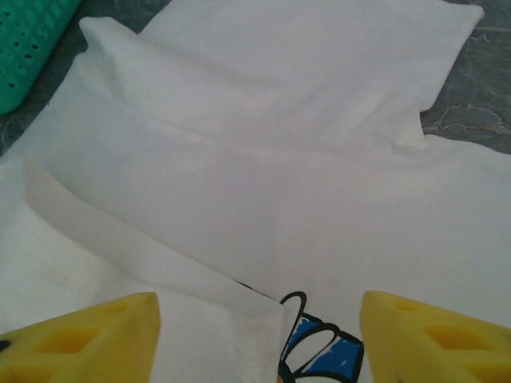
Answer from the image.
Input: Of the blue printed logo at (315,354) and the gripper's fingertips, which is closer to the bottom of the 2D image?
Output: the blue printed logo at (315,354)
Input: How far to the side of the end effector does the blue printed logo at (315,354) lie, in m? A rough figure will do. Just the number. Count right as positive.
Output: 0.03
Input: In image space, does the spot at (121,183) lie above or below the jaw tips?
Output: above
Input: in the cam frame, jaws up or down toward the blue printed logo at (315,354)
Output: down
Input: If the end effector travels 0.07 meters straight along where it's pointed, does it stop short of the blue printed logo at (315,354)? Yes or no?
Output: no
